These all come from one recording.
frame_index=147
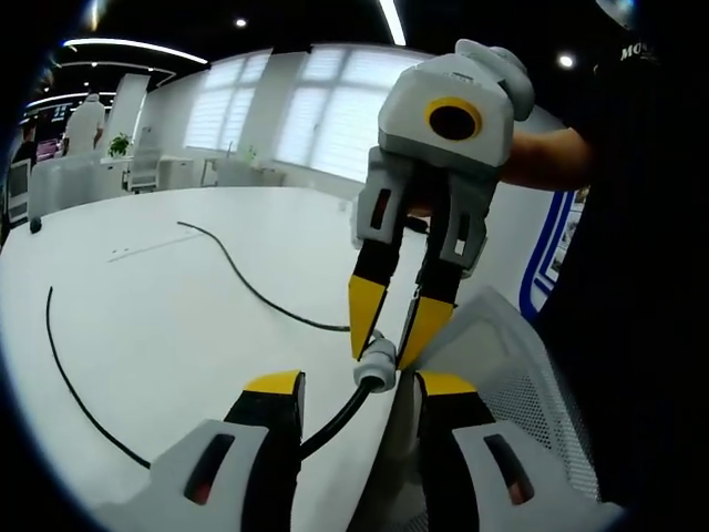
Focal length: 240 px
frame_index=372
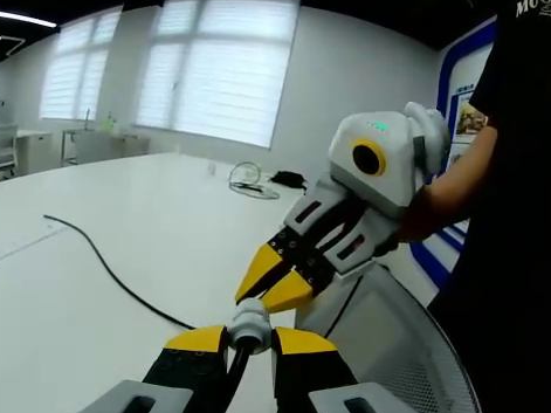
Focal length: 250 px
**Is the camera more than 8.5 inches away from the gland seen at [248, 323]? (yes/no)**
no

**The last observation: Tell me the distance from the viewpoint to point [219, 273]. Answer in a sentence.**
The depth of point [219, 273] is 19.4 inches.

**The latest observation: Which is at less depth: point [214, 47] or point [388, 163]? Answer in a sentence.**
Comparing point [214, 47] with point [388, 163], the nearer to the camera is point [388, 163].

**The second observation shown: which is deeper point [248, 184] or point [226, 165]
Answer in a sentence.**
Comparing how far point [248, 184] and point [226, 165] are from the camera, the farther is point [226, 165].

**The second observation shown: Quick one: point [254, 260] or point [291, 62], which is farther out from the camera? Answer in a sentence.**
Depth comparison of point [291, 62] and point [254, 260]: the farther is point [291, 62].

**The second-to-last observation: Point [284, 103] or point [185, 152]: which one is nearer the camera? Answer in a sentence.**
Looking at point [284, 103] and point [185, 152], what sits nearer the lens is point [284, 103].

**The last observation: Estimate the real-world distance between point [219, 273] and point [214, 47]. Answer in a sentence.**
From point [219, 273] to point [214, 47] it is 106.5 inches.

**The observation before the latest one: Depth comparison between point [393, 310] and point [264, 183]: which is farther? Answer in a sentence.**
Of point [393, 310] and point [264, 183], the more remote from the camera is point [264, 183].

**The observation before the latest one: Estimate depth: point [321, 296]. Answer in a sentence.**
Measured from the camera, point [321, 296] is 18.2 inches away.

